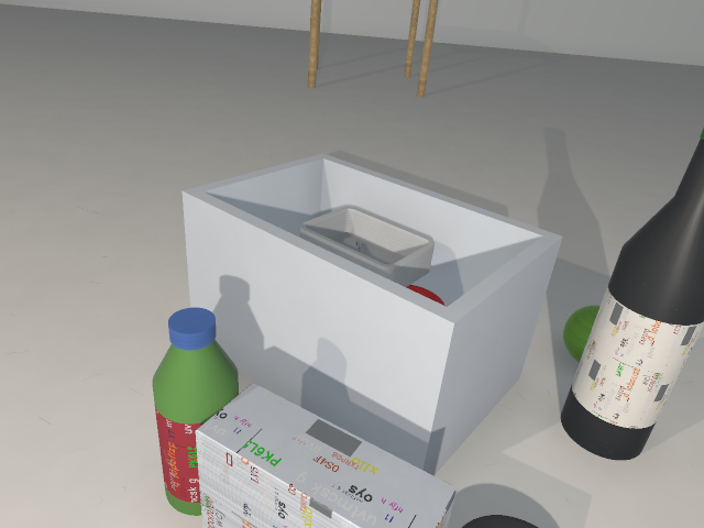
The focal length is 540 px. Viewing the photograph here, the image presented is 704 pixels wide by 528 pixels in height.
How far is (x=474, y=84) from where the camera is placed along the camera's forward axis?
2.192 m

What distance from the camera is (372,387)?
430 mm

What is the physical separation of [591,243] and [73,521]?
0.823 metres

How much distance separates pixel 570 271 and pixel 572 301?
0.307 ft

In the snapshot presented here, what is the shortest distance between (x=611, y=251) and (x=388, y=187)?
488mm

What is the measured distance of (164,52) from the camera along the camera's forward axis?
2230 mm

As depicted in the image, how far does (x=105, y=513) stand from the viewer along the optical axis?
0.400m

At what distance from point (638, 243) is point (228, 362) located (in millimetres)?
327

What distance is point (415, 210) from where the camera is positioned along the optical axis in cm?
57.6

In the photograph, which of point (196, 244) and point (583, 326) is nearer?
point (196, 244)

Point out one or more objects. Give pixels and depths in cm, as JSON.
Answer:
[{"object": "tray", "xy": [373, 243], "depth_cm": 58.9}, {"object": "bottle", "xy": [189, 399], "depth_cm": 35.1}]

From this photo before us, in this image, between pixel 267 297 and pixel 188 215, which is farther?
pixel 188 215

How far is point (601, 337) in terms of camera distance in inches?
18.12

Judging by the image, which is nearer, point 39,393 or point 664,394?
point 664,394

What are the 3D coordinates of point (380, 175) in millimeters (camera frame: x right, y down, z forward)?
(31, -99, 601)

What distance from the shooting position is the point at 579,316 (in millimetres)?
590

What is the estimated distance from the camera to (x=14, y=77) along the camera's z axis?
5.259 feet

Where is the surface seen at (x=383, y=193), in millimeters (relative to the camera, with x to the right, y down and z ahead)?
(35, -79, 596)
